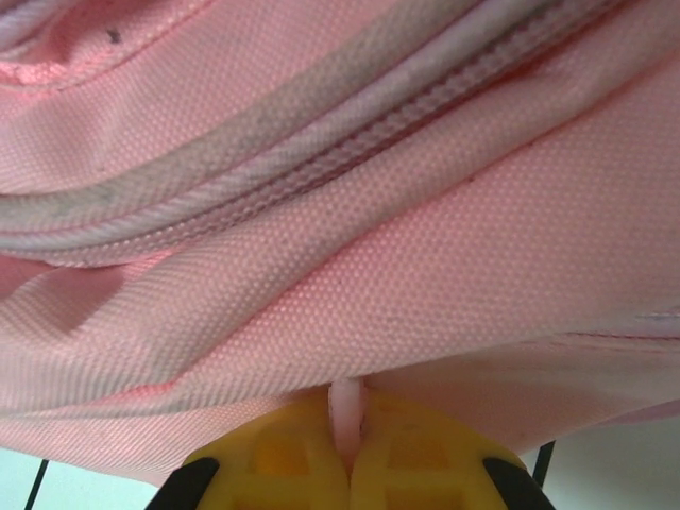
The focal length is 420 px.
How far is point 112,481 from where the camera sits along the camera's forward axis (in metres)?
0.18

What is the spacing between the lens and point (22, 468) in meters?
0.20

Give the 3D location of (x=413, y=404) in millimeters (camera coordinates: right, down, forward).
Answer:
(14, 28, 81)

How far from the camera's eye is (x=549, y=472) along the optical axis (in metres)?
0.14

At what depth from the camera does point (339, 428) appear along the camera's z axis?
72 millimetres

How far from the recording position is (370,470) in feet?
0.20

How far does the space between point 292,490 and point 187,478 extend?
0.01 metres

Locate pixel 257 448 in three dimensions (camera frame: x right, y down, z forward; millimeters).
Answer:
(-13, 31, 68)

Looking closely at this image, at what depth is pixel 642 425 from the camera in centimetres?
13.3

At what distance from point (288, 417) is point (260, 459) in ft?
0.03

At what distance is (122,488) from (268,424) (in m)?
0.15

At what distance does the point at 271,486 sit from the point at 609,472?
12.7cm

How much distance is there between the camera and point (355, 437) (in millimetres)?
70

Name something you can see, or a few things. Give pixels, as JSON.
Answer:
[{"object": "backpack", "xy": [319, 266]}]

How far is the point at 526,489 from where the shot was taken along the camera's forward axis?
55mm
